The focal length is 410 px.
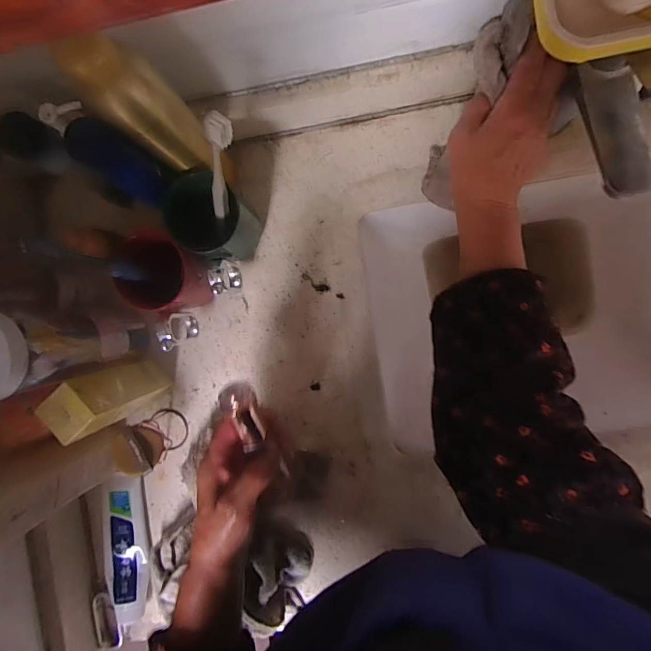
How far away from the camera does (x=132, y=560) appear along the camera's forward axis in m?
0.49

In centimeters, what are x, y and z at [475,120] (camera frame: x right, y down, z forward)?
(13.1, -18.0, 36.1)

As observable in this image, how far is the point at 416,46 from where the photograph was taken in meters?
0.38

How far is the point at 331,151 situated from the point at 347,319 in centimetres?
18.9

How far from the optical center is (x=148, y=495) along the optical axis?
497 mm

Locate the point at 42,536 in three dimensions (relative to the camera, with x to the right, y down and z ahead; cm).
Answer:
(-30.1, 22.5, 43.9)

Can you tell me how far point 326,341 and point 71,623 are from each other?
42.9 centimetres

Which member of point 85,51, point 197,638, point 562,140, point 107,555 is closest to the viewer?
point 85,51

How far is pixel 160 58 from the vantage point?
0.34 metres

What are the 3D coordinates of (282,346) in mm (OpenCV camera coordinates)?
(-49, 25, 478)

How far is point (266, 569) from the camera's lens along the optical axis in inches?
18.38

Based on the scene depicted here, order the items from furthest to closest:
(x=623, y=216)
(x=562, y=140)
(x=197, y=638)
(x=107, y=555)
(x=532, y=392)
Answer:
(x=623, y=216) → (x=107, y=555) → (x=562, y=140) → (x=197, y=638) → (x=532, y=392)

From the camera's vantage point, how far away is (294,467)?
474mm

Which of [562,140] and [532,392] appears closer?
[532,392]

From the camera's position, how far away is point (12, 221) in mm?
454

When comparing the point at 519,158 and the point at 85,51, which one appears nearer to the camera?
the point at 85,51

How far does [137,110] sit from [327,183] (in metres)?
0.22

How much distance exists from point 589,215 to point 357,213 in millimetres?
341

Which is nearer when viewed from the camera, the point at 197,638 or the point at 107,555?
the point at 197,638

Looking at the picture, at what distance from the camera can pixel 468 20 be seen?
1.175ft

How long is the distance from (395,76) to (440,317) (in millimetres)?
236

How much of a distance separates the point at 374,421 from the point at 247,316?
192 mm

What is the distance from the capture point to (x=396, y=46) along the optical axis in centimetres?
37.5
